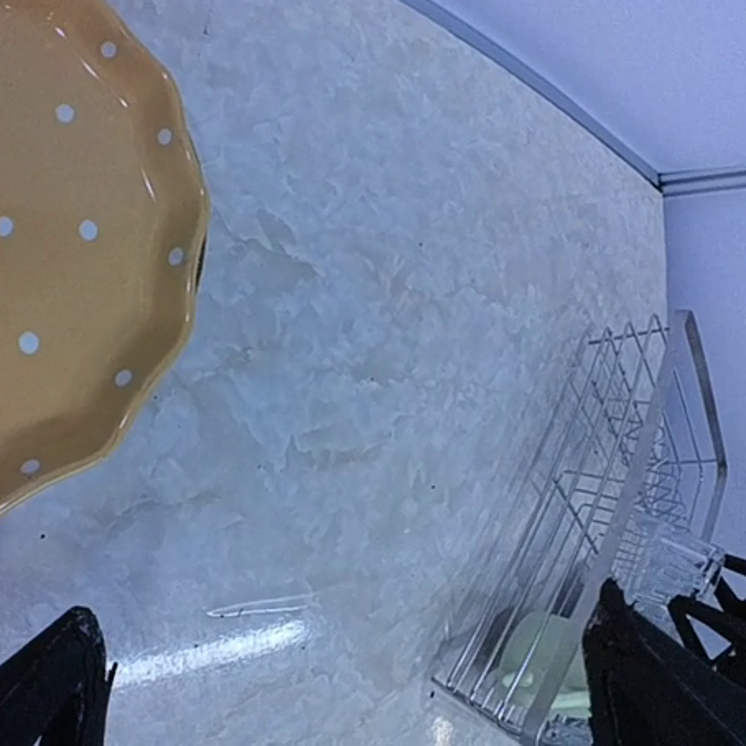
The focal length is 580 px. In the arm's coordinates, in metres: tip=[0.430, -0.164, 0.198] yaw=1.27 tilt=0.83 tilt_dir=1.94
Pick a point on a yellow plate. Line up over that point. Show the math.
Yellow plate: pixel (10, 203)
Going straight down, the gripper lands at: (64, 477)
Gap right in the image: about -0.034 m
Gap up in the image: about 0.105 m
Image right, in the arm's axes = (cos(yaw), sin(yaw)) = (cos(1.27), sin(1.27)) = (0.296, 0.955)
Image up, in the arm's axes = (-sin(yaw), cos(yaw)) = (-0.955, 0.296)
Move = gap right * image right + gap up * image up = -0.034 * (0.296, 0.955) + 0.105 * (-0.955, 0.296) = (-0.110, -0.001) m
Goal = tip + move = (0.430, -0.164) + (-0.110, -0.001) = (0.320, -0.165) m
Distance to move = sqrt((-0.110)^2 + (-0.001)^2) = 0.110 m
Already lined up (within 0.02 m)? 0.110 >= 0.02, so no
